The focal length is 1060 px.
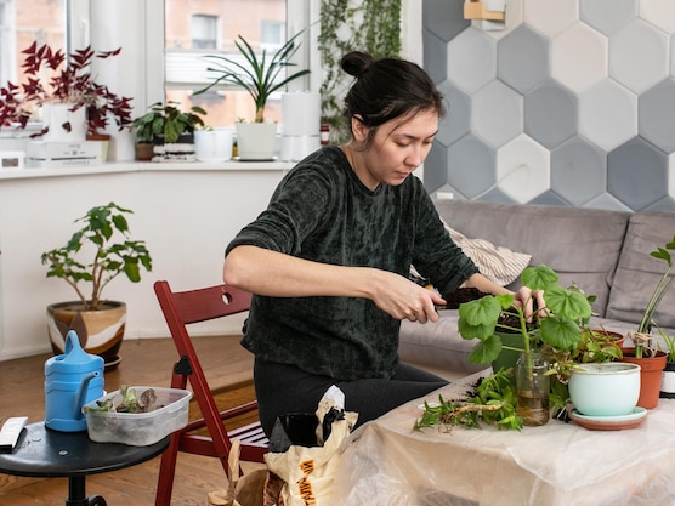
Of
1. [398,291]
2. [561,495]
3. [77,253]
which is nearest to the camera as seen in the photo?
[561,495]

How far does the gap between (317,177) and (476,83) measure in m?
2.47

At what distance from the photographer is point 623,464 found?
1.60 meters

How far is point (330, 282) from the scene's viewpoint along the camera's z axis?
1.85 meters

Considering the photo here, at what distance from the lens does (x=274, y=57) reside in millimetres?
4902

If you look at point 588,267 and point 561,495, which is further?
point 588,267

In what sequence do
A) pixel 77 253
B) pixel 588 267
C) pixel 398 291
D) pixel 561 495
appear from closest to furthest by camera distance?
pixel 561 495, pixel 398 291, pixel 588 267, pixel 77 253

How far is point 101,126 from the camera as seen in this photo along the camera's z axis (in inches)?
186

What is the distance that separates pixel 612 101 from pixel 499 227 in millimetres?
646

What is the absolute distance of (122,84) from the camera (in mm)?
4945

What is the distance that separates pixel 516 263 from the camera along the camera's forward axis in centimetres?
392

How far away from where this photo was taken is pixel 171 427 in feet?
6.64

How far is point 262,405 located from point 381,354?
276mm

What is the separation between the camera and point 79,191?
15.3 ft

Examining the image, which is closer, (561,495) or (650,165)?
(561,495)

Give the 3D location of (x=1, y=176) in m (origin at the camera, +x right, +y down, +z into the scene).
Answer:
(-1.36, -0.31, 4.30)

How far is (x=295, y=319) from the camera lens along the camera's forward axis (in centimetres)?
218

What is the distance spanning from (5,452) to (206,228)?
3099 mm

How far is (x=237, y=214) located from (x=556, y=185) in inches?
61.8

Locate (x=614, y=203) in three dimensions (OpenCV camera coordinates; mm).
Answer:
(1078, -193, 4093)

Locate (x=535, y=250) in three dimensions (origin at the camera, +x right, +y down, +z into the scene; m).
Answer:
(0.75, -0.01, 4.00)

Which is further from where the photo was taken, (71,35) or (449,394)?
(71,35)

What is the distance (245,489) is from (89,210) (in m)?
2.87
